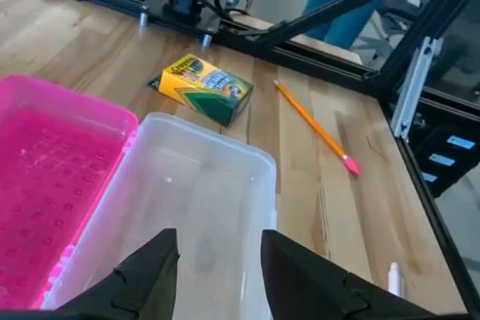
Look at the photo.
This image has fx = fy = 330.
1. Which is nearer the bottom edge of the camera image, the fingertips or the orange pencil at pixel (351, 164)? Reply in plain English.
The fingertips are closer to the bottom edge than the orange pencil at pixel (351, 164).
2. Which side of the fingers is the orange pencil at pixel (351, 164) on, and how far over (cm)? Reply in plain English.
The left-right offset of the orange pencil at pixel (351, 164) with respect to the end effector is 18.0 cm to the right.
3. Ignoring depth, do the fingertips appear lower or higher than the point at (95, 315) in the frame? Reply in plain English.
In the frame, the fingertips appear higher than the point at (95, 315).
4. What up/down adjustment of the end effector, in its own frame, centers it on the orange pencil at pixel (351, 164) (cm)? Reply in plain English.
The gripper's vertical error to the orange pencil at pixel (351, 164), expressed in its own frame, is 5.5 cm down.
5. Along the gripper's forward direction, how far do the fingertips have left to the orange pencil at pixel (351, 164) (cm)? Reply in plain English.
Moving straight along its axis, the tool tip reaches the level of the orange pencil at pixel (351, 164) after 29.6 cm.
